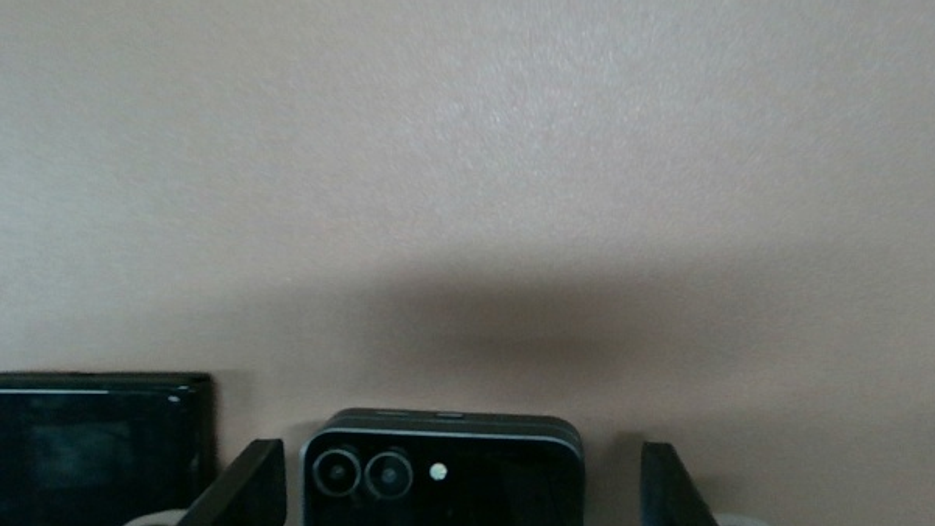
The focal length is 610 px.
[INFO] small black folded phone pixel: (444, 501)
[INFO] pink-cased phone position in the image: Not found.
